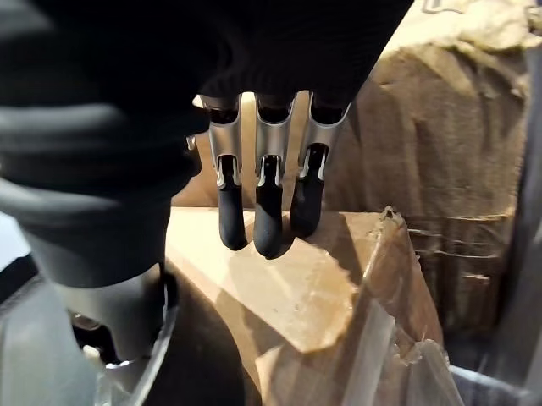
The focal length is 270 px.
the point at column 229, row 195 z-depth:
138 mm
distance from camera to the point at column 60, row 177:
49 mm
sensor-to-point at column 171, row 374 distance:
69 mm
